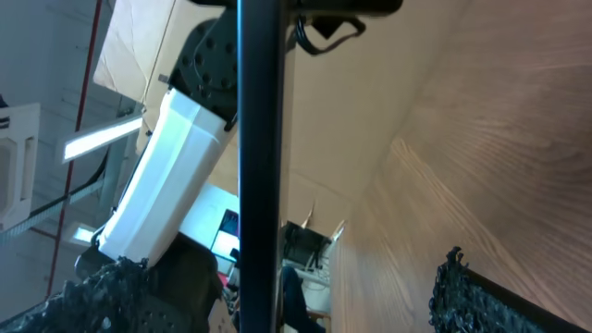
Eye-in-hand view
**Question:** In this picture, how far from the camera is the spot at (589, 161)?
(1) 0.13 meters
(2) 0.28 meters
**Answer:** (2)

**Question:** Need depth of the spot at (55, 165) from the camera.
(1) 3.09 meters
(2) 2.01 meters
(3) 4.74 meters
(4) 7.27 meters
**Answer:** (1)

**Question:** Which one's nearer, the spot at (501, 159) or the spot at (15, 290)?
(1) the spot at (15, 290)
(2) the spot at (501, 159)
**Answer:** (2)

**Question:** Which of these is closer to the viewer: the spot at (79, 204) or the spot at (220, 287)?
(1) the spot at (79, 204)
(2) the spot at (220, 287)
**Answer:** (2)

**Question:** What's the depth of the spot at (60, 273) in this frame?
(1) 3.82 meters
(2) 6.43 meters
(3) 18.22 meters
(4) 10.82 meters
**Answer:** (1)

